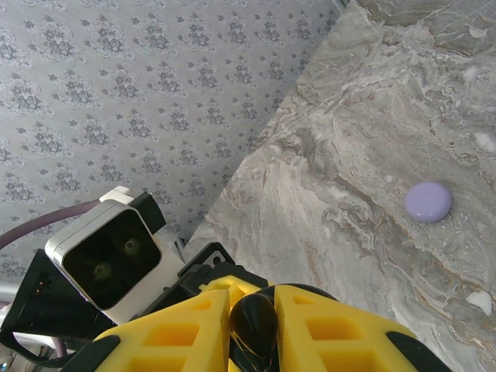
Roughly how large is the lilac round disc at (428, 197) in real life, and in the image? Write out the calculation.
Physical span ~ 4.8 cm
Opposite edges: (428, 181), (428, 222)
Span in pixels = 222 - 181 = 41 px
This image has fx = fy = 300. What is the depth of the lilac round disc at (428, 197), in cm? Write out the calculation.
Depth = focal length * physical span / span in pixels = 300 * 4.8 / 41 = 35.1 cm
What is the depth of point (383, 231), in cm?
39.0
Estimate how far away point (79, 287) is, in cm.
14.4
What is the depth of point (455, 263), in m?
0.316
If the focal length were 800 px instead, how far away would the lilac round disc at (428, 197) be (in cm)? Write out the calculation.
Depth = focal length * physical span / span in pixels = 800 * 4.8 / 41 = 93.7 cm
